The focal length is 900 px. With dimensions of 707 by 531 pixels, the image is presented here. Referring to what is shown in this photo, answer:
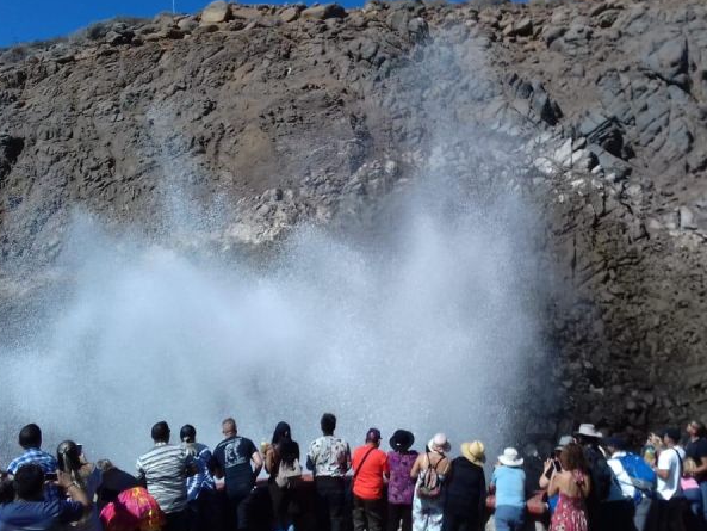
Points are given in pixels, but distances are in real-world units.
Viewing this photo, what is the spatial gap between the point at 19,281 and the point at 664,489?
23490 mm

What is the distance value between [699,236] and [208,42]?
22.9 metres

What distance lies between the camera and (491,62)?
36156 millimetres

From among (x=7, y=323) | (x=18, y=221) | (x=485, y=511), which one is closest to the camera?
(x=485, y=511)

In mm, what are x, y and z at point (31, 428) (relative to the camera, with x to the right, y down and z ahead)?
(-2414, 1226, 6901)

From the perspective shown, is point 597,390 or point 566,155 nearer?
point 597,390

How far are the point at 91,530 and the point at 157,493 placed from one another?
3.24 ft

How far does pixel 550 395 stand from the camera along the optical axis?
2174 centimetres

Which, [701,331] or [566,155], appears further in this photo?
[566,155]

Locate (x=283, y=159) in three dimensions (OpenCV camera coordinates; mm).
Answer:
(-2507, -3799, 32285)

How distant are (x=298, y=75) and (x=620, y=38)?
43.0 feet

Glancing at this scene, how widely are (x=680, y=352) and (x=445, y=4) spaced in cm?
2528

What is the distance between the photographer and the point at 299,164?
31.7 m

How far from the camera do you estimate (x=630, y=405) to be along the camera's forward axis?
72.7ft

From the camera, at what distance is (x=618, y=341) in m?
24.1

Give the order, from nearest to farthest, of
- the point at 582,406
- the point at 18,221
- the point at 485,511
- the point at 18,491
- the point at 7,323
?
the point at 18,491 → the point at 485,511 → the point at 582,406 → the point at 7,323 → the point at 18,221

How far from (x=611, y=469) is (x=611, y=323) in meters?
16.1

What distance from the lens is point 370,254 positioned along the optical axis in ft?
88.1

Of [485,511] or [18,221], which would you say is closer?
[485,511]

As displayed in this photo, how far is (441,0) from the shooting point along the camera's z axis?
4406cm

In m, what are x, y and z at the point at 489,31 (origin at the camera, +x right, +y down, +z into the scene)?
(5.89, -10.13, 38.62)

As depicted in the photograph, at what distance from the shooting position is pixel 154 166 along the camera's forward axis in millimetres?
34333

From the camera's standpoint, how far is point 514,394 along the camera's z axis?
2101 cm
